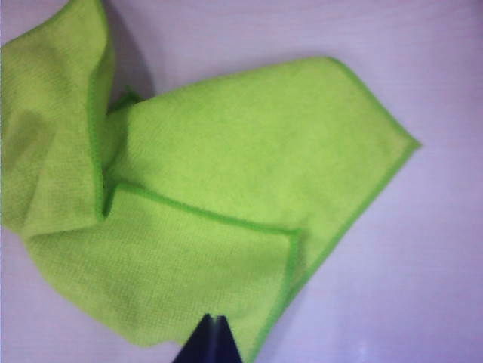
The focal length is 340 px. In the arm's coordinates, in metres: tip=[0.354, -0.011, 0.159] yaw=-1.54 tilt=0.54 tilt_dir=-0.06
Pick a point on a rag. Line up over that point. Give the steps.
Rag: at (203, 220)
Spot straight below the gripper: (222, 251)
Offset right in the picture ≈ -0.012 m
Offset up in the picture ≈ 0.018 m
Picture right, in the arm's axes = (cos(yaw), sin(yaw)) = (cos(-1.54), sin(-1.54)) = (0.031, -1.000)
Picture up, in the arm's axes = (-sin(yaw), cos(yaw)) = (1.000, 0.031)
Move = offset right × picture right + offset up × picture up = -0.012 × (0.031, -1.000) + 0.018 × (1.000, 0.031) = (0.018, 0.013) m
New position = tip + move = (0.354, -0.011) + (0.018, 0.013) = (0.372, 0.002) m
Length of the move = √(0.018² + 0.013²) = 0.022 m
Lined up already (within 0.02 m)? 0.022 ≥ 0.02, so no
